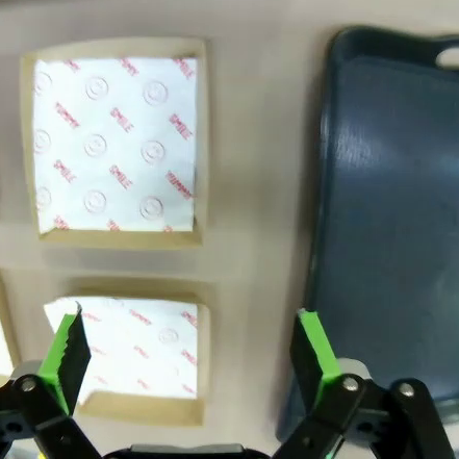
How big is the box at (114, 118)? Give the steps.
Physical size ~ 15.9 cm
Endpoints: (113, 40), (116, 247)
Size in pixels = sqrt((116 - 113)**2 + (247 - 40)**2) = 207 px
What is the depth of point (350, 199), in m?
0.274
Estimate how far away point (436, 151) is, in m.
0.256
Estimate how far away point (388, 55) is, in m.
0.235
